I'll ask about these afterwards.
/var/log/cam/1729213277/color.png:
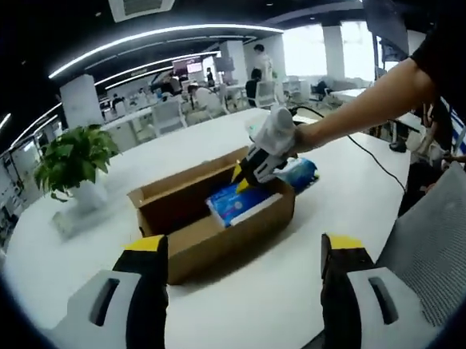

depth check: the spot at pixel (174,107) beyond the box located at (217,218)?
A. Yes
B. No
A
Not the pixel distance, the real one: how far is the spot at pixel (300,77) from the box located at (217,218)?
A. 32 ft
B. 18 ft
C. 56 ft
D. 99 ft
B
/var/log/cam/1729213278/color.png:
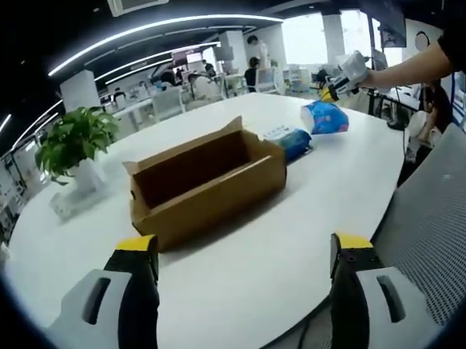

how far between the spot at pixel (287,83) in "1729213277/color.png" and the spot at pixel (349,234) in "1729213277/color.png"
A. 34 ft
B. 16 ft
B
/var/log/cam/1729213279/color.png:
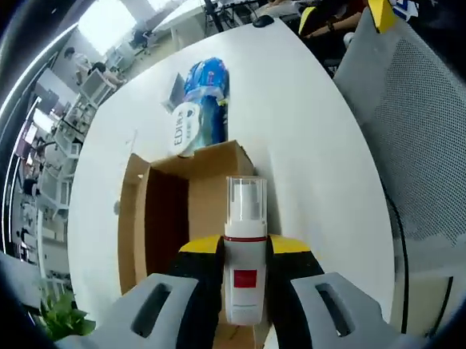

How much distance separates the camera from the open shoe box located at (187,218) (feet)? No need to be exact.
1 ft
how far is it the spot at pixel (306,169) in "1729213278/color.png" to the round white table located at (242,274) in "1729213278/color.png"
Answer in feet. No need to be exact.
1 ft
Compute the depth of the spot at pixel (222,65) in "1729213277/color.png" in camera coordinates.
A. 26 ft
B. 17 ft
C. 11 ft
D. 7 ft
C
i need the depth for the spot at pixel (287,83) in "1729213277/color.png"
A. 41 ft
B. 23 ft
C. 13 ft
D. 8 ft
C
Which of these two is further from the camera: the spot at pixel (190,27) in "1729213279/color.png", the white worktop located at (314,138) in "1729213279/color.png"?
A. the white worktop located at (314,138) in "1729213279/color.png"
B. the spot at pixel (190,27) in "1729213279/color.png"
B
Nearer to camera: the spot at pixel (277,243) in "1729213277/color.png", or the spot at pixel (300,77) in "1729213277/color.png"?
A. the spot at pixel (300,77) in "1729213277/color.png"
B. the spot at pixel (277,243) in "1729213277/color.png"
B
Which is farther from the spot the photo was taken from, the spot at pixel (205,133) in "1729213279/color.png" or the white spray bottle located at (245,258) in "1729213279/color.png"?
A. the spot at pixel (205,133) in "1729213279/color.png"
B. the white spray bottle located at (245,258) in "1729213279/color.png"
A
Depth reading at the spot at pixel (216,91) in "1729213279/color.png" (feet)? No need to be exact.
1 ft
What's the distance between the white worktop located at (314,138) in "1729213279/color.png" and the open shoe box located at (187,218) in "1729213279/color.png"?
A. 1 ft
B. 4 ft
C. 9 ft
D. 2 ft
A
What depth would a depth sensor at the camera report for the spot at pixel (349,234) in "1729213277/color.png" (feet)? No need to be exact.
1 ft
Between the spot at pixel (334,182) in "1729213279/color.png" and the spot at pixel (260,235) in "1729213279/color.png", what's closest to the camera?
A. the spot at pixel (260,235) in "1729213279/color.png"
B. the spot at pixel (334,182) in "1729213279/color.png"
A
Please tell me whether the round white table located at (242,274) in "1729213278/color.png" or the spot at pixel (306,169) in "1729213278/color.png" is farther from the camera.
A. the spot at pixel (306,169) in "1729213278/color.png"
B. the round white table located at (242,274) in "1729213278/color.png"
A
